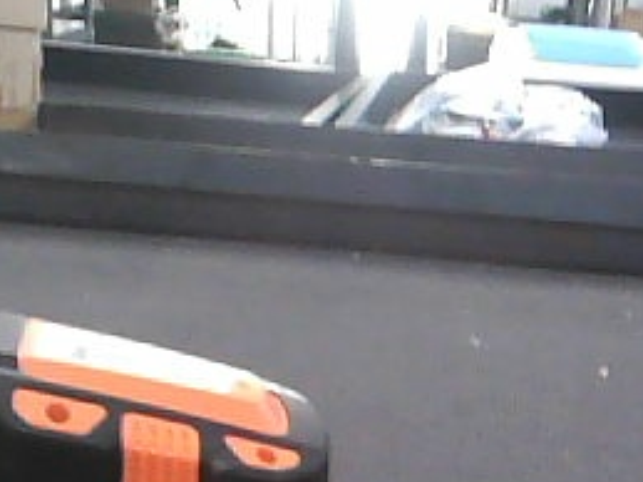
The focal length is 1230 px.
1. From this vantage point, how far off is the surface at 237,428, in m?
Looks like 0.356m.
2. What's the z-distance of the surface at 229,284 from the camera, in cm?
94.5cm, roughly.
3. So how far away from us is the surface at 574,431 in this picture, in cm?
That's 72.1cm.
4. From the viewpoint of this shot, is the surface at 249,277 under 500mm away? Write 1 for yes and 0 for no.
0
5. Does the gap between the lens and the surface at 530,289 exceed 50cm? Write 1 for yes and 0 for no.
1
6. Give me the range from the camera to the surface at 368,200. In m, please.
Roughly 1.016m.
